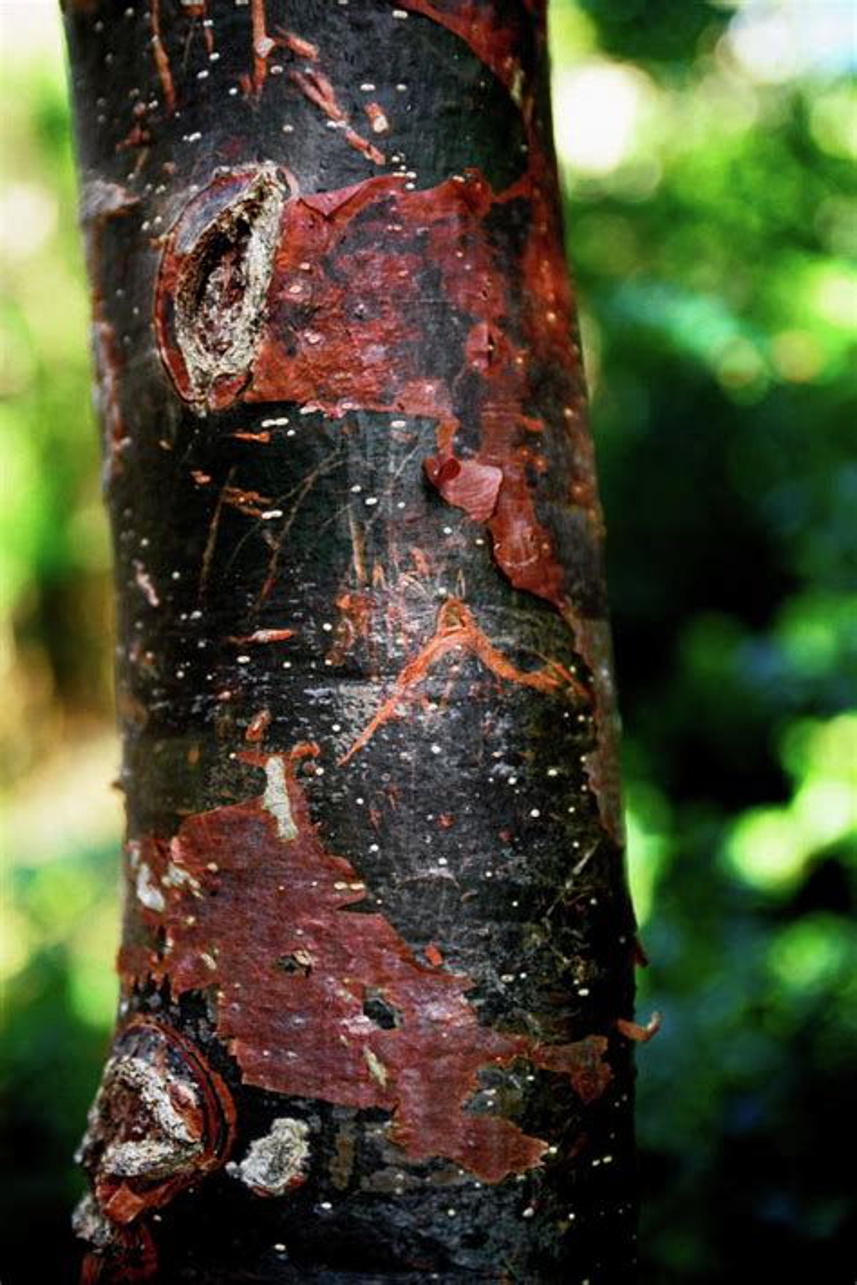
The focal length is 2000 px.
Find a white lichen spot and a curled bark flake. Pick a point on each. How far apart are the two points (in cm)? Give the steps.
White lichen spot: at (275, 1159), depth: about 46.1 cm
Curled bark flake: at (480, 647), depth: about 47.4 cm
Difference across the image: about 12.7 cm
Depth difference = 47.4 - 46.1 = 1.3 cm
Total distance = sqrt(difference across the image^2 + depth difference^2) = sqrt(12.7^2 + 1.3^2) = 12.8 cm
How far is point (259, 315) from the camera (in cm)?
47.4
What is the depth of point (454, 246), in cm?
48.1
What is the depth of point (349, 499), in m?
0.470
